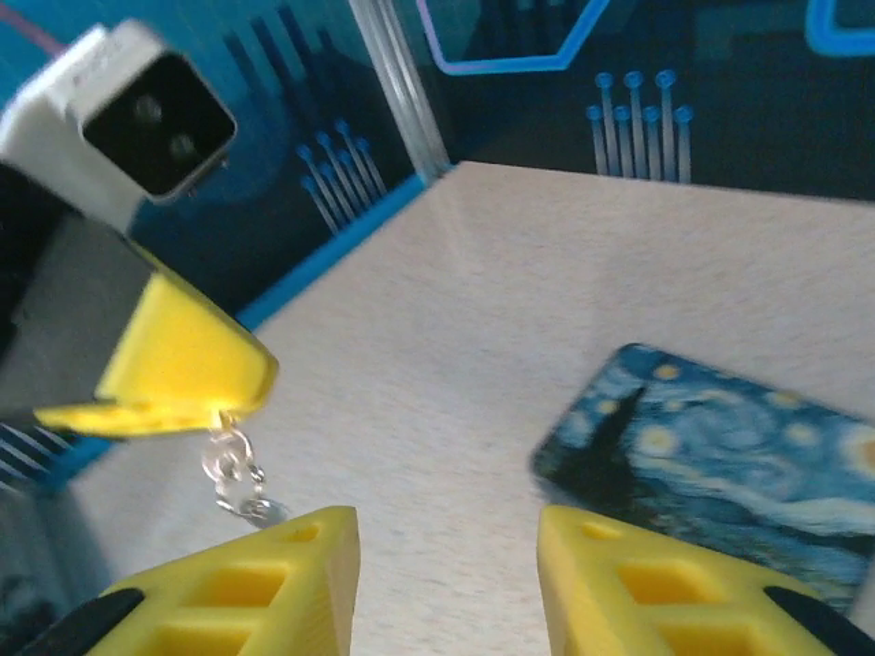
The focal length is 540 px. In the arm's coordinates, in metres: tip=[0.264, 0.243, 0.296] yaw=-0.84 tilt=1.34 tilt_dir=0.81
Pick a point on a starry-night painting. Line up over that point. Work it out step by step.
Starry-night painting: pixel (725, 436)
Spot straight below the gripper: below the image
Gap right in the image ≈ 0.106 m
Gap up in the image ≈ 0.152 m
Image right, in the arm's axes = (cos(yaw), sin(yaw)) = (cos(-0.84), sin(-0.84)) = (0.667, -0.745)
Image up, in the arm's axes = (-sin(yaw), cos(yaw)) = (0.745, 0.667)
Move = gap right * image right + gap up * image up = 0.106 * (0.667, -0.745) + 0.152 * (0.745, 0.667) = (0.184, 0.022) m
New position = tip + move = (0.264, 0.243) + (0.184, 0.022) = (0.448, 0.265) m
Distance to move = sqrt(0.184^2 + 0.022^2) = 0.185 m
Lined up already (within 0.02 m)? 0.185 >= 0.02, so no
